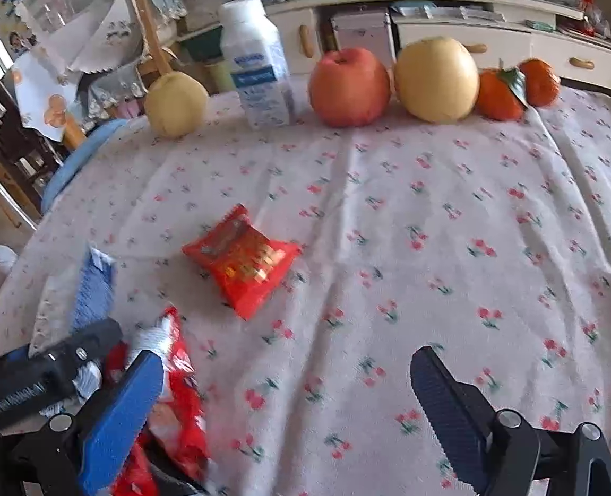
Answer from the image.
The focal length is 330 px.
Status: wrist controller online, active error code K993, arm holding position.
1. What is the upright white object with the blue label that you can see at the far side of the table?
It is a bottle.
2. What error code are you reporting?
K993
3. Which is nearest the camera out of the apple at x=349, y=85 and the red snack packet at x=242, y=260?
Checking the apple at x=349, y=85 against the red snack packet at x=242, y=260, the one with less depth is the red snack packet.
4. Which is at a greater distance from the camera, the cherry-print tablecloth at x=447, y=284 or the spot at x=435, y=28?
Measured from the camera, the farther of the cherry-print tablecloth at x=447, y=284 and the spot at x=435, y=28 is the spot at x=435, y=28.
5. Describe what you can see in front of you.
I see a table covered with a pale cloth printed with small red cherries, with a shiny red packet in the middle and more wrappers at the lower left. Along the far side are several round fruits and a white bottle with a blue label. Drawers and some clutter are visible in the background, and my gripper's fingers show at the bottom.
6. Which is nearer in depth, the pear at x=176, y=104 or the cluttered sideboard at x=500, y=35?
Between the pear at x=176, y=104 and the cluttered sideboard at x=500, y=35, the one more in the foreground is the pear.
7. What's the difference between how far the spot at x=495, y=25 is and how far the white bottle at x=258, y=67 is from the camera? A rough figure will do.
Taking the white bottle at x=258, y=67 as the reference, the spot at x=495, y=25 is farther away by 23 inches.
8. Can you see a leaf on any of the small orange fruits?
Yes, a green leaf.
